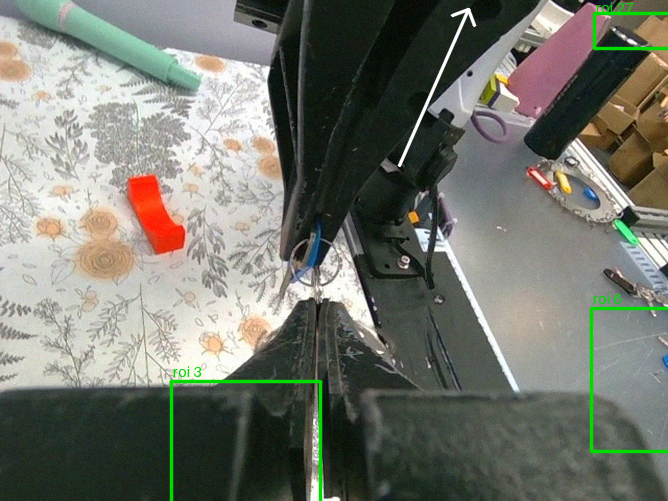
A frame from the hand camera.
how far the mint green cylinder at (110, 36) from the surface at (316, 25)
Roughly 54.4 cm.
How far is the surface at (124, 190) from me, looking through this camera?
Roughly 43.1 cm.
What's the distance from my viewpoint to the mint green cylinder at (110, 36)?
Roughly 53.9 cm.
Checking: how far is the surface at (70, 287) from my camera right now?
Roughly 35.0 cm.
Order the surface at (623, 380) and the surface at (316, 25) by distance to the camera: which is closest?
The surface at (316, 25).
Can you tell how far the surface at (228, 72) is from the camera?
Roughly 62.7 cm.
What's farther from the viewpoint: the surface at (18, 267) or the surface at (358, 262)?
The surface at (358, 262).
